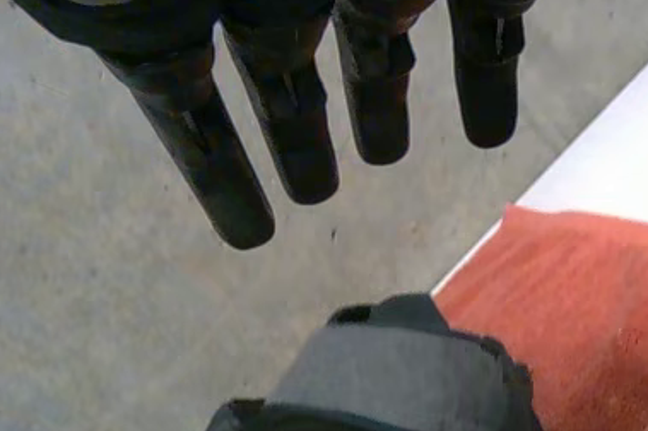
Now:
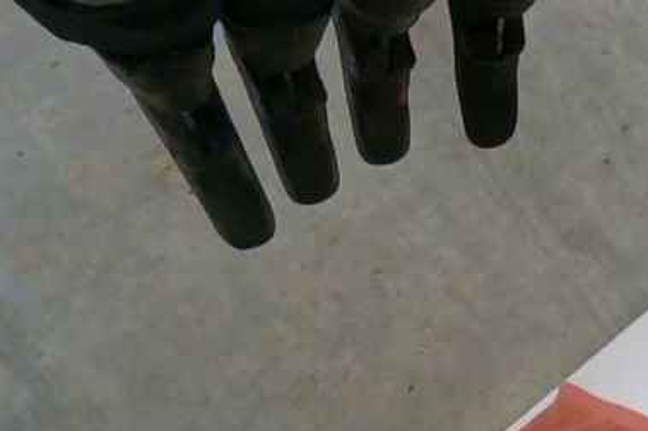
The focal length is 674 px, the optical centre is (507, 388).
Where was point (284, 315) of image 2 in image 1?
[168, 158]
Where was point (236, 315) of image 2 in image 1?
[109, 163]
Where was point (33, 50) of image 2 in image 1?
out of view
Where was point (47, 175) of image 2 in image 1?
out of view
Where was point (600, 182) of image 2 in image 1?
out of view
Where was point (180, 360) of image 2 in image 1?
[52, 224]
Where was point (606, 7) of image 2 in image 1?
out of view
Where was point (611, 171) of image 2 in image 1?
out of view
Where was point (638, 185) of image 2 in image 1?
out of view
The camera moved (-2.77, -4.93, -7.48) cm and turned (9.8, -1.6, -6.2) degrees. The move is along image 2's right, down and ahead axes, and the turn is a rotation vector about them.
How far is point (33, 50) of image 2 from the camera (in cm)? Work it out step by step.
Match in image 1: out of view, so can't triangulate
Depth by eye ≈ 57.9 cm
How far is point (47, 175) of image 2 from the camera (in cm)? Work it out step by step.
Match in image 1: out of view, so can't triangulate
Depth by eye ≈ 59.5 cm
